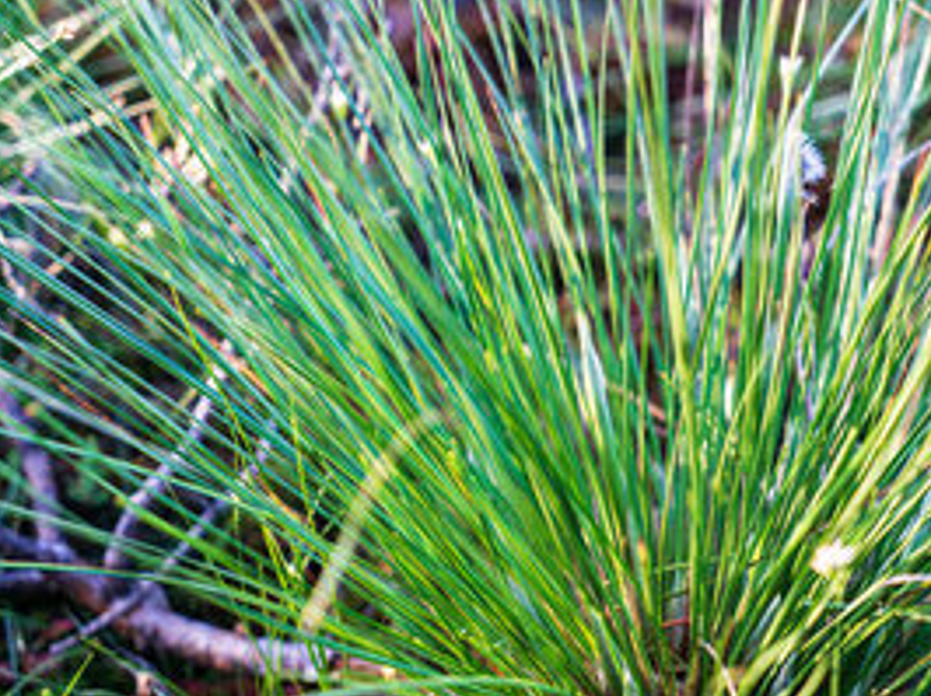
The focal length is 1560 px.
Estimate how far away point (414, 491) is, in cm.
39.4
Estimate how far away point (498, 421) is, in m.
0.385
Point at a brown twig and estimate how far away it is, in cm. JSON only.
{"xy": [159, 480], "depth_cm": 47.7}
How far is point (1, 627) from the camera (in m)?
0.504
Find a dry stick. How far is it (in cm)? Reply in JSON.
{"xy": [22, 442], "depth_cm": 53.8}
